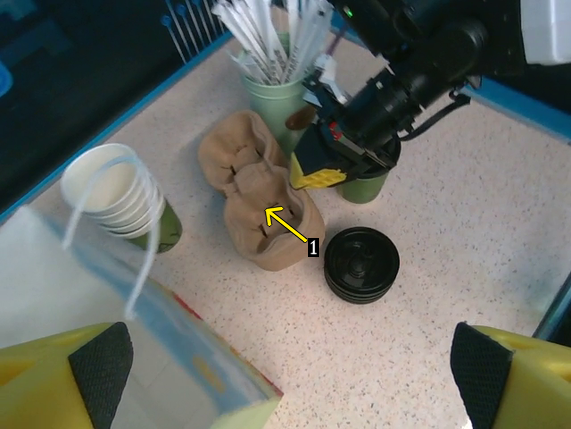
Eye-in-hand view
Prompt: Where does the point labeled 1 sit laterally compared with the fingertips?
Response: 3.0 centimeters to the left.

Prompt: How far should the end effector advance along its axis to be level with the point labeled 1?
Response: 34.2 centimeters.

